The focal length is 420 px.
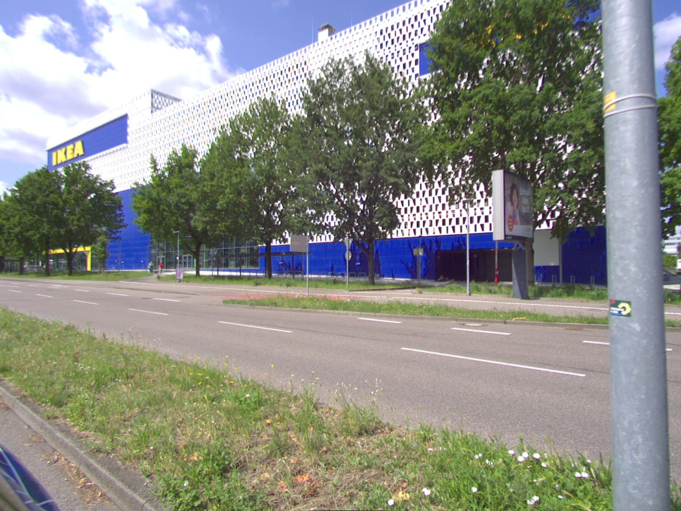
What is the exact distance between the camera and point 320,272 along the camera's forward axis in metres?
51.9

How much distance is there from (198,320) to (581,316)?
10876 millimetres

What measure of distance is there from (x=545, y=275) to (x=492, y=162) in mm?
14331

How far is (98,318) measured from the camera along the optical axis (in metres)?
12.7

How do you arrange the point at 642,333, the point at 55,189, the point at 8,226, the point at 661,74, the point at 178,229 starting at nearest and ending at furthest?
1. the point at 661,74
2. the point at 642,333
3. the point at 178,229
4. the point at 55,189
5. the point at 8,226

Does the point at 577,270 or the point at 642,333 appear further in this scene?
the point at 577,270

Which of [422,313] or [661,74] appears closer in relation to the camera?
[661,74]

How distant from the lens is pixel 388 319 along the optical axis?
12.7 m

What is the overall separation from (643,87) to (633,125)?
0.44ft

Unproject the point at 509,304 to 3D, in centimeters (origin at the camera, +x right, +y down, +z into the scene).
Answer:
(649, 183, 1622)

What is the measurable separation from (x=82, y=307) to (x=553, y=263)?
1114 inches

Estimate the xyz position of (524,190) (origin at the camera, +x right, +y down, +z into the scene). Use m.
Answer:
(8.36, -2.85, 19.18)

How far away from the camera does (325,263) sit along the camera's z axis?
169 ft

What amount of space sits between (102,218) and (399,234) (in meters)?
40.5

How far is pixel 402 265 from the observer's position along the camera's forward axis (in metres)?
45.0

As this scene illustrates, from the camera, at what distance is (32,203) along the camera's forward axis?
2171 inches

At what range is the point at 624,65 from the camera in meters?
1.64

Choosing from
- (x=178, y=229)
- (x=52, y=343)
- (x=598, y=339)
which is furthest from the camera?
(x=178, y=229)

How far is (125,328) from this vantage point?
1012 cm

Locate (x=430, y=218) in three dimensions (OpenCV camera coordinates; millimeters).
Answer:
(9175, -3662, 43007)

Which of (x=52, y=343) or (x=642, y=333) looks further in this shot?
(x=642, y=333)

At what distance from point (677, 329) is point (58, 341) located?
13766 millimetres

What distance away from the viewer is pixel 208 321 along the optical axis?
12119mm
